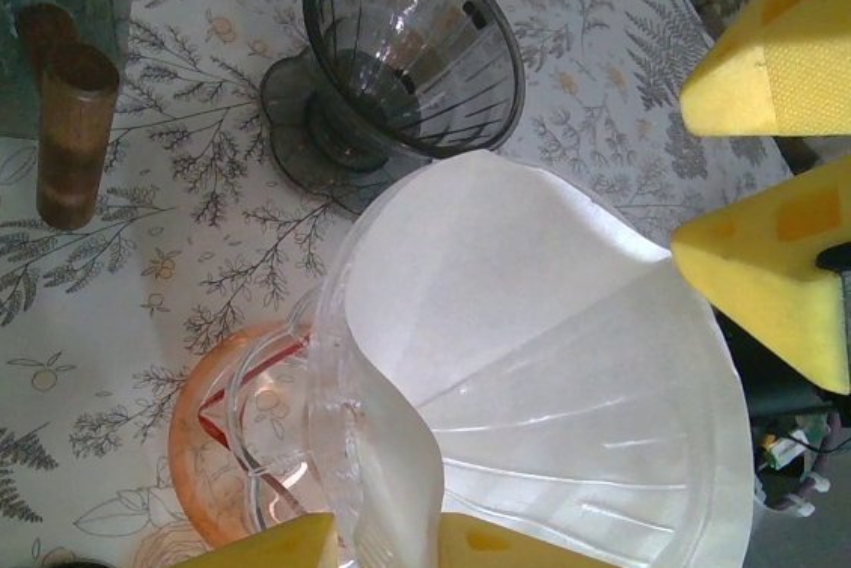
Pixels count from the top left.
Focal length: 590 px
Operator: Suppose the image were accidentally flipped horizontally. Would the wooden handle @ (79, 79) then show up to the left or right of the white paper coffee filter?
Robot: Right
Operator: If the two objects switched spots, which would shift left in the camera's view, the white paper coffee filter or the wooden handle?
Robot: The white paper coffee filter
